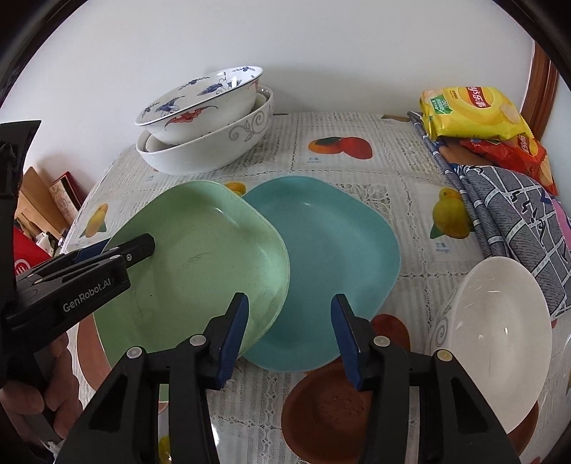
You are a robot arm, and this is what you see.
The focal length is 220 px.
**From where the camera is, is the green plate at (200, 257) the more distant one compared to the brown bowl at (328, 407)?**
Yes.

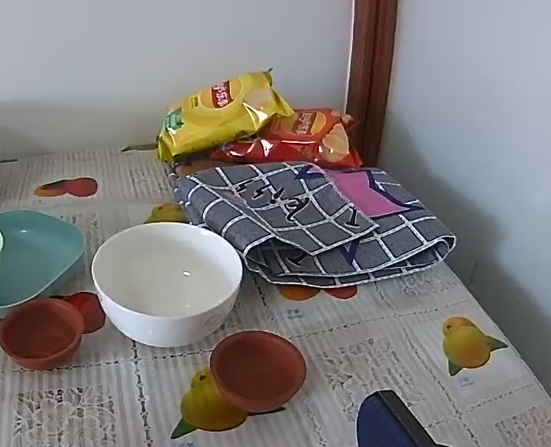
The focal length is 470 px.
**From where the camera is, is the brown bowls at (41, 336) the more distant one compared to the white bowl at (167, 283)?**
No.

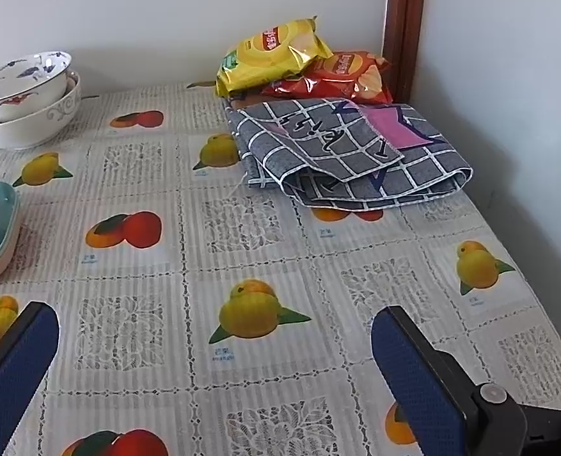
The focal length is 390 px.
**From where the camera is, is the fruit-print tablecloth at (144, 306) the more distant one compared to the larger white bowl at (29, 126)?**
No.

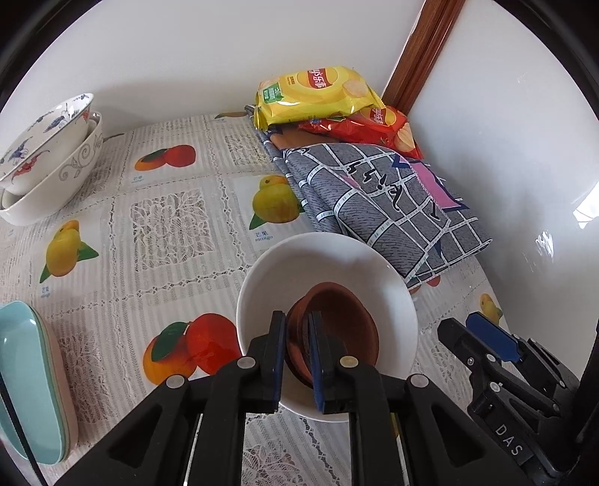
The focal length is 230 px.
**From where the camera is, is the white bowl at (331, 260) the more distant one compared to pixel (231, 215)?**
No.

